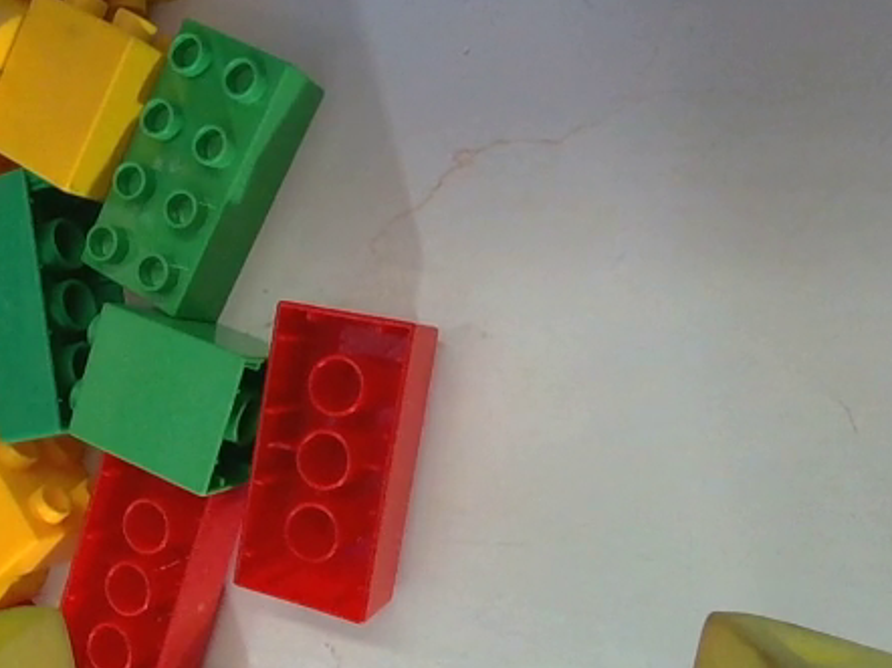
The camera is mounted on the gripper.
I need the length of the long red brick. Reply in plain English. 2.5 in, roughly.
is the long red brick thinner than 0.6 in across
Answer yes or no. No
